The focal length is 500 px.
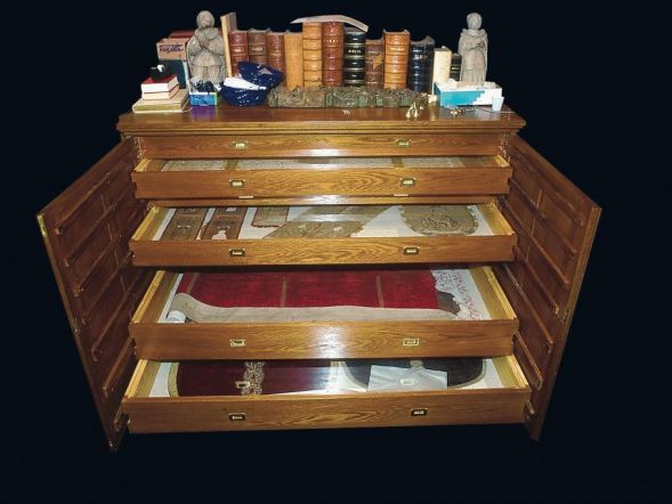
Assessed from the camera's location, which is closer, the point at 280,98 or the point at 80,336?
the point at 80,336

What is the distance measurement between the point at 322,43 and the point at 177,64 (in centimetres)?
79

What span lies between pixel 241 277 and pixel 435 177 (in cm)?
139

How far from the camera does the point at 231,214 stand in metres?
2.86

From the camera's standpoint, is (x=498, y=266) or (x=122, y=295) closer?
(x=122, y=295)

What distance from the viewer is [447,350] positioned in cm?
253

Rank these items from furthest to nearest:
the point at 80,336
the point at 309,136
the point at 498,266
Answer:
the point at 498,266 → the point at 309,136 → the point at 80,336

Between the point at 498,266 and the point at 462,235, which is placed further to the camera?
the point at 498,266

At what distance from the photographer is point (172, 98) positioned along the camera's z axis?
2567mm

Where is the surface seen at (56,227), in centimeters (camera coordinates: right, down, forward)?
(-106, -9, 189)

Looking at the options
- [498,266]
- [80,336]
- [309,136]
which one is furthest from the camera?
[498,266]

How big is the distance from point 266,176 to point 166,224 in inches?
27.4

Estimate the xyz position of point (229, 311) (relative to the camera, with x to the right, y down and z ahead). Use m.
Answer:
(-0.60, 0.34, 2.80)

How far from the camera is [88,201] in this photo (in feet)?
6.98

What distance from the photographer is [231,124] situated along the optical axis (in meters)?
2.41

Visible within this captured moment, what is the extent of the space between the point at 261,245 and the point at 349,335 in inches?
24.5

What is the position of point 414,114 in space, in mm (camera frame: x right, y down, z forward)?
(392, -685, 2487)

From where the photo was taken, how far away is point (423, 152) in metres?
2.53

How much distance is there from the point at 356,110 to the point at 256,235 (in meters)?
0.84

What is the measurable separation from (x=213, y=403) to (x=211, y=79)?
1.69m

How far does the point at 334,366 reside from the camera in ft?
9.50

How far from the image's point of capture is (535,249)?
7.94ft

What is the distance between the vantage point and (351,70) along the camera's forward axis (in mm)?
2721
